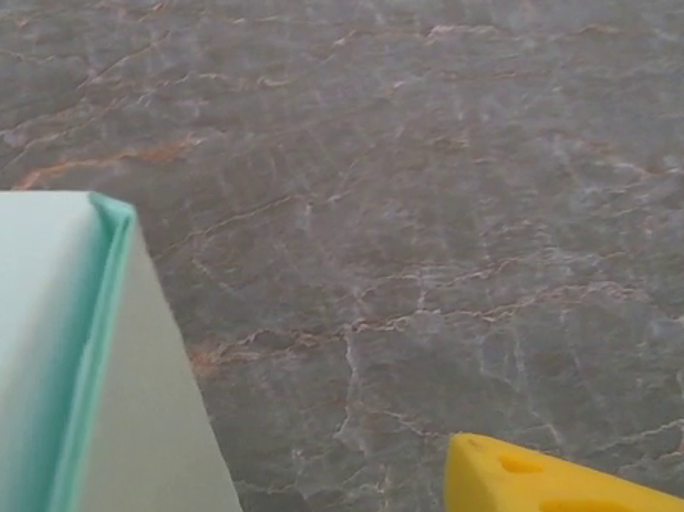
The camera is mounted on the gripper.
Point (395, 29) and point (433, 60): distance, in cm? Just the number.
2.7
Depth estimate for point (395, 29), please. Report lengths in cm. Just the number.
31.1
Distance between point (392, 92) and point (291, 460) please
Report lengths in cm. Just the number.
17.8
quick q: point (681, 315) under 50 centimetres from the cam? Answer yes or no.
yes
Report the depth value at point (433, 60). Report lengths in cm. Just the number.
30.5
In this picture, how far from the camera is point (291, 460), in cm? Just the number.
22.7
